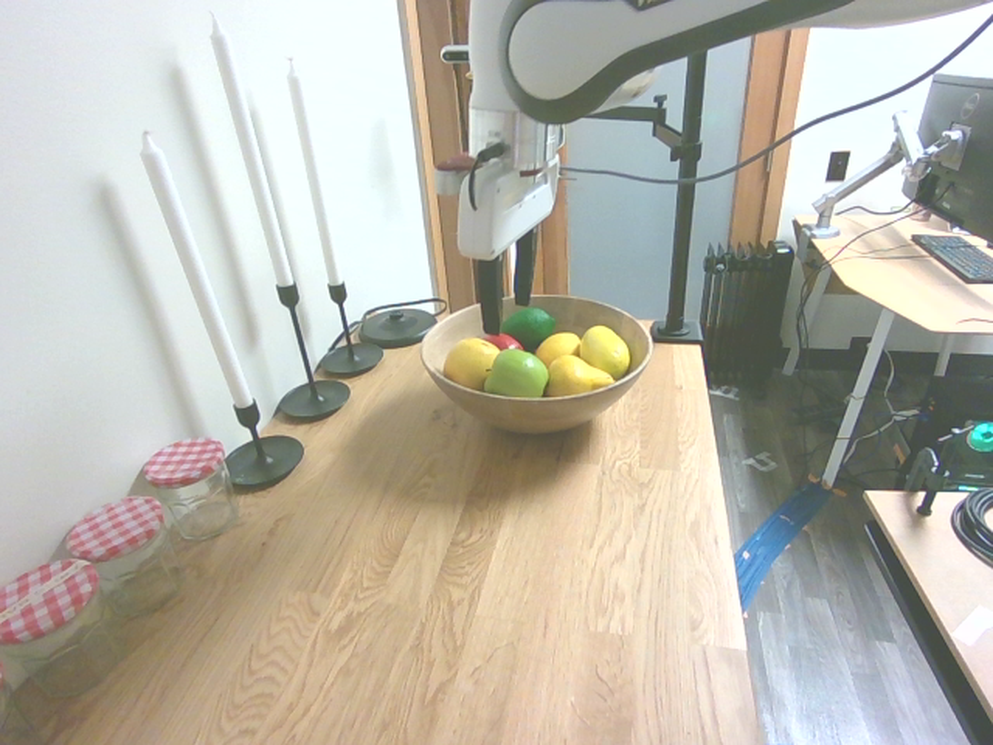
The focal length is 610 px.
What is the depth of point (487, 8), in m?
0.53
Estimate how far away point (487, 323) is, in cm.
66.5
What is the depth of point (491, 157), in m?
0.56
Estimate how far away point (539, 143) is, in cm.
57.9
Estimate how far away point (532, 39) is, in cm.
43.4
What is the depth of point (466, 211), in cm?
56.0
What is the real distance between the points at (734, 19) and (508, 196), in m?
0.25
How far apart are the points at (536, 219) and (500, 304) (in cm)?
10.9
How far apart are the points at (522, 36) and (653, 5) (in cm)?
9.2
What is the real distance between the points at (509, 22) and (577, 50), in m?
0.06
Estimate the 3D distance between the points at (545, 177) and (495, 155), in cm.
12.9
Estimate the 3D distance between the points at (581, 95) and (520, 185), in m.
0.17
